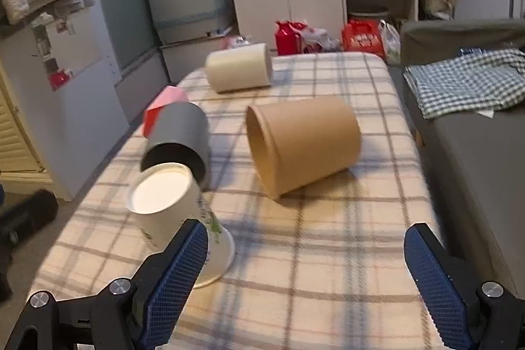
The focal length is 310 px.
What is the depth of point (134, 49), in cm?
166.1
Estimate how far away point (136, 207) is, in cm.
18.4
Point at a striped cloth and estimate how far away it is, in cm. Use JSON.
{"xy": [316, 340], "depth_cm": 17.3}
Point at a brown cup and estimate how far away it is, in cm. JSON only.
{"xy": [300, 141], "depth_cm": 25.3}
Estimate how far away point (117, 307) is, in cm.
6.2
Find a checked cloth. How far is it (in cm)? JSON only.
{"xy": [497, 80], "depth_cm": 76.6}
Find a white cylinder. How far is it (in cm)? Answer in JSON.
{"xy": [244, 66], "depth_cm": 46.7}
